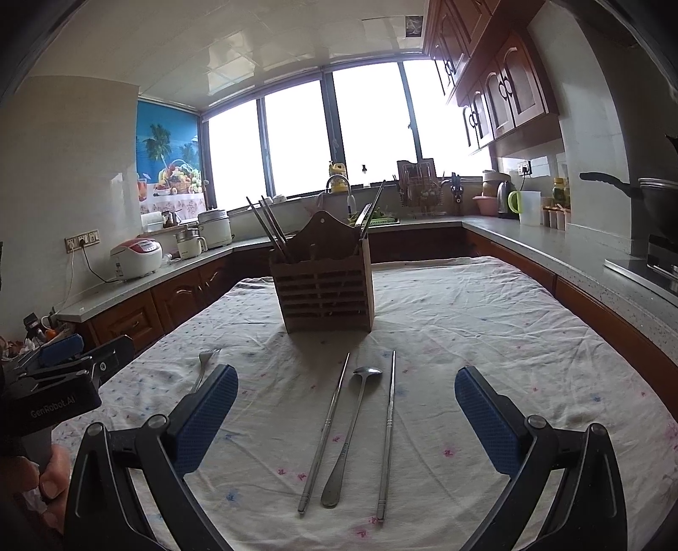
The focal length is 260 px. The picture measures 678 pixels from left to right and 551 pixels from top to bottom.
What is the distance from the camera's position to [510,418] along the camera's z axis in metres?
0.064

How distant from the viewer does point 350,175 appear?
200.7 cm

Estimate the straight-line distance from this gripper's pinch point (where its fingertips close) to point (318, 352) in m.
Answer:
0.232

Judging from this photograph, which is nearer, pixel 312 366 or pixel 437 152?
pixel 312 366

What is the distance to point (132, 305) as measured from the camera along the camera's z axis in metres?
0.850

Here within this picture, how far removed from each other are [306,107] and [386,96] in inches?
27.96

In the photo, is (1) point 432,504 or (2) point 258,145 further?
(2) point 258,145

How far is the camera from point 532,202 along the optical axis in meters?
0.906

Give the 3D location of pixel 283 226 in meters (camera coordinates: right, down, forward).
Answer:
(-0.508, -0.531, 2.073)

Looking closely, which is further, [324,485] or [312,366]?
[312,366]

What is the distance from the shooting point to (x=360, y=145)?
192.8 centimetres

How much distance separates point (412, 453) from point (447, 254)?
4.360 ft

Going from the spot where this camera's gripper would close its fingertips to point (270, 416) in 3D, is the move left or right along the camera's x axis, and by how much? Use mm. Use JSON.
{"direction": "left", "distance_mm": 78}

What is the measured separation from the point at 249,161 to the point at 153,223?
1.099m

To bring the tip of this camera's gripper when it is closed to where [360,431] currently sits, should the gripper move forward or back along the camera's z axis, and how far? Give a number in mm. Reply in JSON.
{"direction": "forward", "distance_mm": 80}

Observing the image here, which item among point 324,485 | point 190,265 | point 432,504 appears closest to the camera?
point 432,504

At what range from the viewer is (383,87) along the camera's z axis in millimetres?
1717

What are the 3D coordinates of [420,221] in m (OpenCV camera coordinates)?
(0.447, -0.409, 1.450)

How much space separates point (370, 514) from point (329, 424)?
0.103 m

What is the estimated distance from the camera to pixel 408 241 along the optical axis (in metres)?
1.385

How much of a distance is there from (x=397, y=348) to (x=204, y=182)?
103.84 inches

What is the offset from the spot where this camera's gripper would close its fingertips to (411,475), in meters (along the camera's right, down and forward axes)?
(0.049, 0.102, 0.027)

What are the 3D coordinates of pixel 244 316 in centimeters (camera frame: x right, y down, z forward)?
(-21.0, 5.4, 51.6)

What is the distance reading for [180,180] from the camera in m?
1.857

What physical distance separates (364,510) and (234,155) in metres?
2.721

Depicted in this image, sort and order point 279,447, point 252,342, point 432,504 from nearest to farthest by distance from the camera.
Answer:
point 432,504, point 279,447, point 252,342

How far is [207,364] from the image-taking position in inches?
13.52
